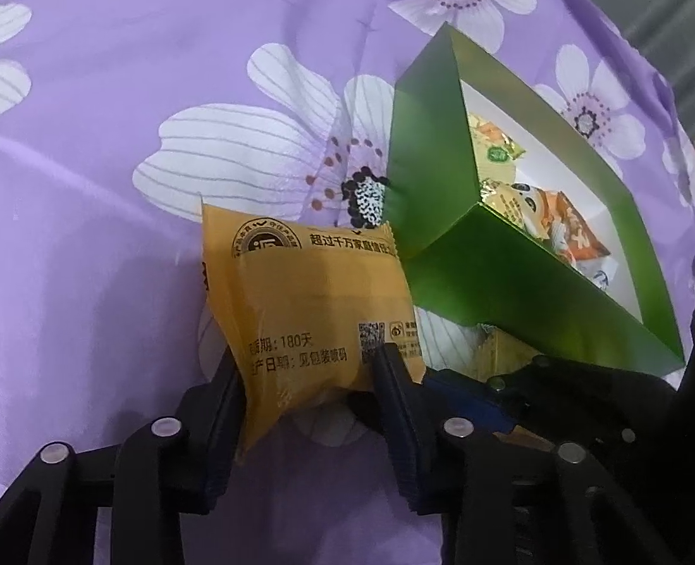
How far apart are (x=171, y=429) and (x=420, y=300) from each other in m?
0.134

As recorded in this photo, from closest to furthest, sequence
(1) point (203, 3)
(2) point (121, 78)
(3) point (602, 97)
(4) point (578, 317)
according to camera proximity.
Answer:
(2) point (121, 78) < (4) point (578, 317) < (1) point (203, 3) < (3) point (602, 97)

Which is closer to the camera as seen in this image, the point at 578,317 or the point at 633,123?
the point at 578,317

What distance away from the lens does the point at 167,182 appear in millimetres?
143

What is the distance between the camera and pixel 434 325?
0.192 meters

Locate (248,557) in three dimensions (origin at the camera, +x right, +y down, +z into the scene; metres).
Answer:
(-0.029, 0.089, 0.100)

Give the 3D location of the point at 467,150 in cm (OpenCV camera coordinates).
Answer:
(5.0, -5.3, 14.8)

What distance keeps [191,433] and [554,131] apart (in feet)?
1.145

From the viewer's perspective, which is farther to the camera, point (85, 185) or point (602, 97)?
point (602, 97)

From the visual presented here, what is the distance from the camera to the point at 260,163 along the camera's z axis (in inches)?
6.82

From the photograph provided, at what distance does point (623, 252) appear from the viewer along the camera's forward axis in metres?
0.318

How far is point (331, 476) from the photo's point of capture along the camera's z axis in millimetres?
129

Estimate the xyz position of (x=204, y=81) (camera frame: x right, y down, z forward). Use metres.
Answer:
(-0.074, -0.105, 0.175)

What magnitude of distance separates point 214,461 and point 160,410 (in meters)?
0.046

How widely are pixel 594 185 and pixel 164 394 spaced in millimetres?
404

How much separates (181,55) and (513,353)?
0.786 ft

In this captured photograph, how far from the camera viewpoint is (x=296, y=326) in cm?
11.1

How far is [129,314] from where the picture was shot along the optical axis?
0.115m

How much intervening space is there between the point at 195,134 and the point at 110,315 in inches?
3.69

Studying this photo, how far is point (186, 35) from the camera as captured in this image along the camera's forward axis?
179mm

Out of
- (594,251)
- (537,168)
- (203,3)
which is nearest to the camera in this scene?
(203,3)

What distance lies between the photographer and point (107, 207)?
0.124 m

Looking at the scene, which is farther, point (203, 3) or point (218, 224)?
point (203, 3)
